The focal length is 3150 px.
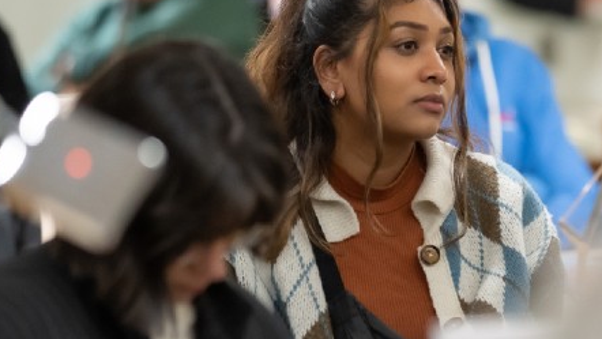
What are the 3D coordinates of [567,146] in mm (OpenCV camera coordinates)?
(527, -46, 6217)

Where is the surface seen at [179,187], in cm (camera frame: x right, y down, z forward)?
(-10, 1, 253)

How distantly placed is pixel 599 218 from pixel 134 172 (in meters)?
2.27

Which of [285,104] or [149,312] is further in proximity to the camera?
[285,104]

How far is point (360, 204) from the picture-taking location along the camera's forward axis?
12.9ft

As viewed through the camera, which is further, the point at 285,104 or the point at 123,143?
the point at 285,104

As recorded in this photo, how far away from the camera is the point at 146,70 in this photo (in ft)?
8.64

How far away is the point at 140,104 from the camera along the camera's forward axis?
2.57 m

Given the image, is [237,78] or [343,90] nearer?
[237,78]

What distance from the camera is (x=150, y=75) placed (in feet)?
8.59

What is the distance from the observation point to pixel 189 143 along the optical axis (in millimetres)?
2541

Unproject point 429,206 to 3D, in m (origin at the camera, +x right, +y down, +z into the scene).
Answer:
(0.16, 0.05, 3.91)

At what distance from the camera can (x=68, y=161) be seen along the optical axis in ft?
7.29

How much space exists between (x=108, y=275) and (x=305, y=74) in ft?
4.80

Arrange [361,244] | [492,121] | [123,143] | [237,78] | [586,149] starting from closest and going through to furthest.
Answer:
[123,143] < [237,78] < [361,244] < [492,121] < [586,149]

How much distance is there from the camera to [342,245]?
3829 millimetres

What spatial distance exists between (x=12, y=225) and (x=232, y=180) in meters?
3.24

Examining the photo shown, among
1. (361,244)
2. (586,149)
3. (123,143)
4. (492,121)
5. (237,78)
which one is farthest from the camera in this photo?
(586,149)

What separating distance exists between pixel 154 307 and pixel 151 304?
0.01 metres

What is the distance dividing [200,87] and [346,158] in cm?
137

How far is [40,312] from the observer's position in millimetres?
2625

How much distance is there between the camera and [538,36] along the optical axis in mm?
11649

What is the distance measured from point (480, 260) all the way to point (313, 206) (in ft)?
0.72
